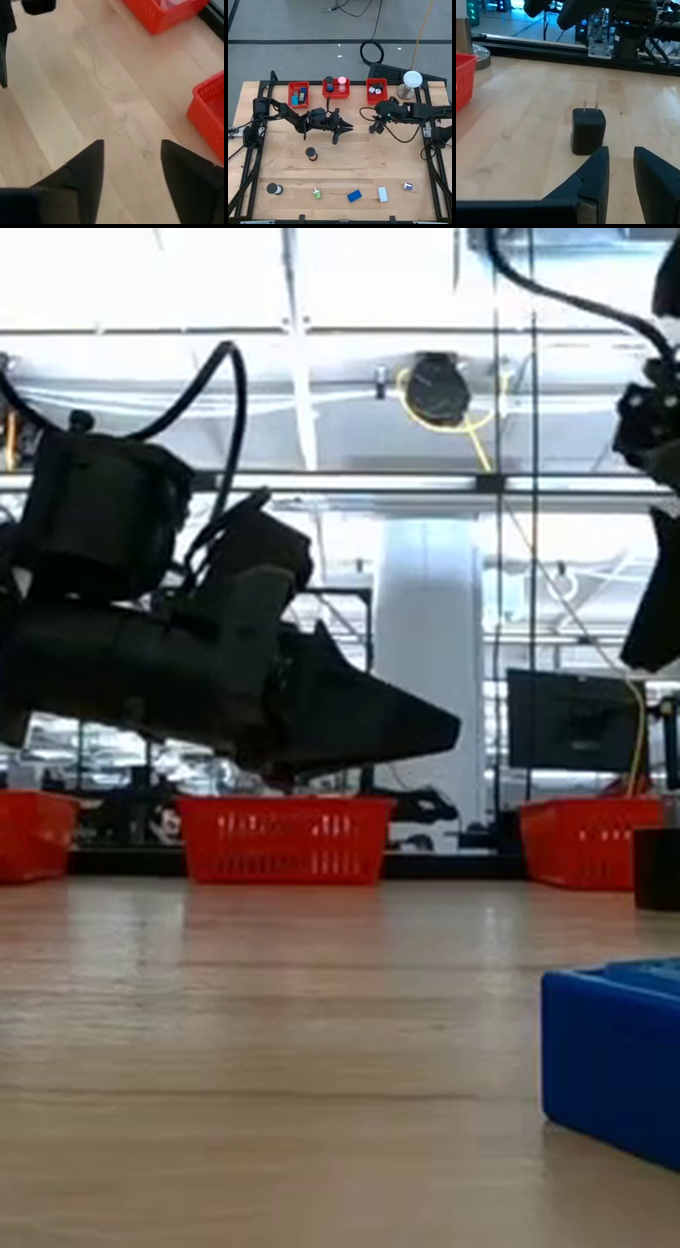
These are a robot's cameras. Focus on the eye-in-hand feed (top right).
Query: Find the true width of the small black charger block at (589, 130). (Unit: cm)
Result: Roughly 3.2 centimeters.
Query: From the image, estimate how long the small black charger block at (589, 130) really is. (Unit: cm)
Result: Roughly 4.8 centimeters.
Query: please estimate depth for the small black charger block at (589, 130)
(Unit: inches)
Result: Roughly 8.1 inches.
